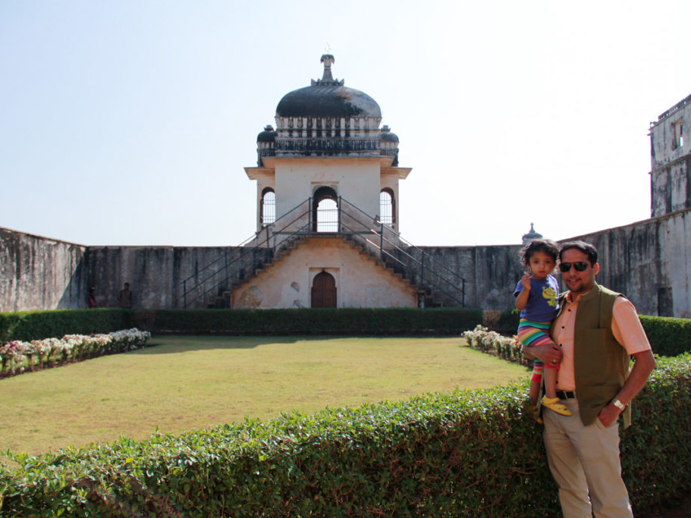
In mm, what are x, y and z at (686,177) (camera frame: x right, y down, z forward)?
(21342, -5139, 34108)

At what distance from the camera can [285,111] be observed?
24.9m

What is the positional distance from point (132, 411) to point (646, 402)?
235 inches

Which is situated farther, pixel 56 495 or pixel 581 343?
pixel 581 343

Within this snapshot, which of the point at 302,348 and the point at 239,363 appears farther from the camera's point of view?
the point at 302,348

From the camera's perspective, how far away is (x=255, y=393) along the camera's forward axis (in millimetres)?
8218

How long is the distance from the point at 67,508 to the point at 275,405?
15.7 feet

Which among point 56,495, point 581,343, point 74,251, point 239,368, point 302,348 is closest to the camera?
point 56,495

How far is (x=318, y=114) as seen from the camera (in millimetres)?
25100

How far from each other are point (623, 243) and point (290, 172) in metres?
13.7

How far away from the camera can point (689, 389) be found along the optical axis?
16.0 ft

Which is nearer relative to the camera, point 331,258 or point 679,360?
point 679,360

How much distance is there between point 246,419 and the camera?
146 inches

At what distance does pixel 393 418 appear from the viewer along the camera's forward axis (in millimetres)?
3648

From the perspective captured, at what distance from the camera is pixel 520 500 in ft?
12.4

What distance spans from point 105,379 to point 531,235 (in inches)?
866

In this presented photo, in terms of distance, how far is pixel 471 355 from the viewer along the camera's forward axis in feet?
42.8

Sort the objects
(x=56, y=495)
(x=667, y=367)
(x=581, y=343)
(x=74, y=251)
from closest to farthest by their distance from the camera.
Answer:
(x=56, y=495)
(x=581, y=343)
(x=667, y=367)
(x=74, y=251)

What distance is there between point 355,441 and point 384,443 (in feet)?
0.63

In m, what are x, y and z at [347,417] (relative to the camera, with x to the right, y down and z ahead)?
(0.01, 1.11, 3.75)

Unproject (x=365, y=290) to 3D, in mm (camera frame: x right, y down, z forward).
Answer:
(857, 1310, 22591)

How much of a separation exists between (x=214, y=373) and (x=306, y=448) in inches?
295

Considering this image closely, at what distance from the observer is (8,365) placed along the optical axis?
10684 millimetres
